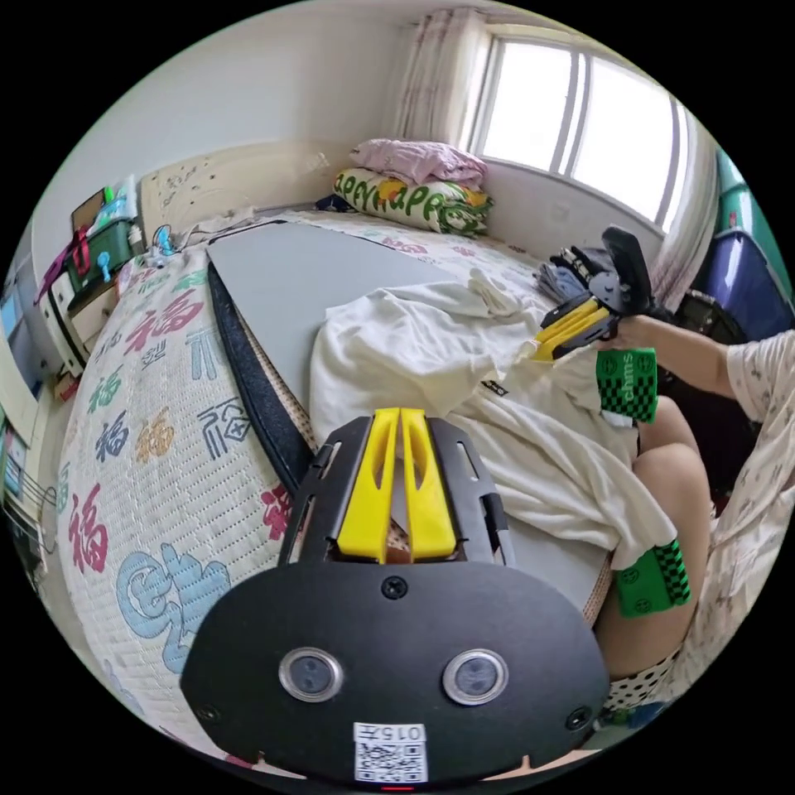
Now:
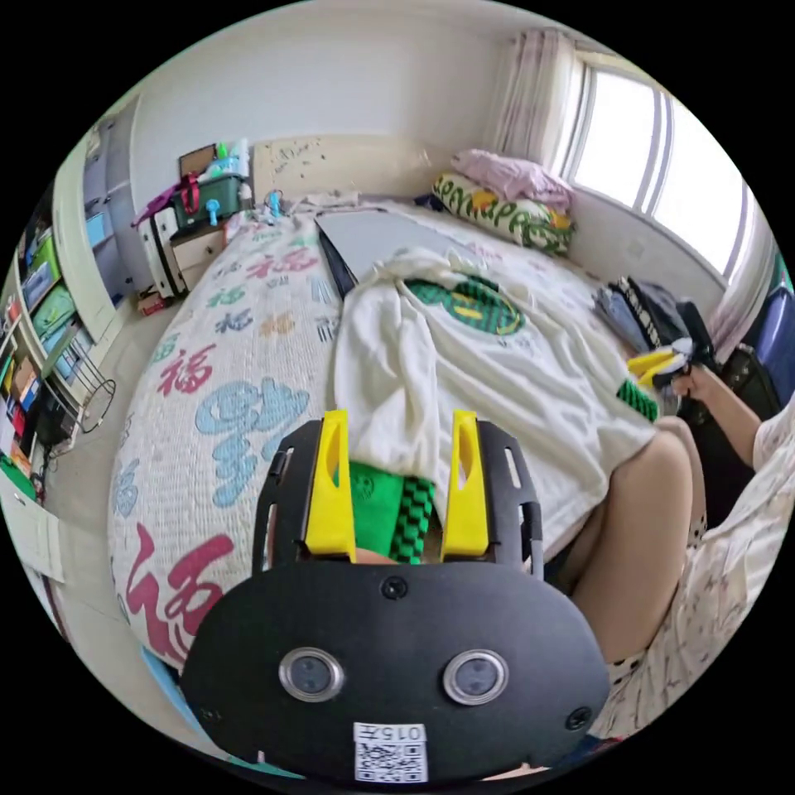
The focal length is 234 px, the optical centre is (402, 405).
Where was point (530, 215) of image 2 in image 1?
[444, 197]
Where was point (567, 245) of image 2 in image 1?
[486, 222]
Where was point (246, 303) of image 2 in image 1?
[121, 401]
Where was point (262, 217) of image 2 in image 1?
[152, 260]
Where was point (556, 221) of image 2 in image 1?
[471, 199]
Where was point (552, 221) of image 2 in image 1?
[468, 199]
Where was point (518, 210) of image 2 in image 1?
[431, 194]
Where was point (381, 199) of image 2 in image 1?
[279, 211]
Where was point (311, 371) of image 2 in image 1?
[212, 522]
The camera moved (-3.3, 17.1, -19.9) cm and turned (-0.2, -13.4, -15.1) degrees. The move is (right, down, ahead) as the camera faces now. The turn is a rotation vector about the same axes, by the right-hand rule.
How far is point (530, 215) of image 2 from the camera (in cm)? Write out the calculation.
Match in image 1: (444, 197)
Lens distortion: too large to triangulate
Depth by eye ≈ 150.5 cm
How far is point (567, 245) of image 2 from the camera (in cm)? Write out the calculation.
Match in image 1: (486, 222)
Lens distortion: too large to triangulate
Depth by eye ≈ 185.7 cm
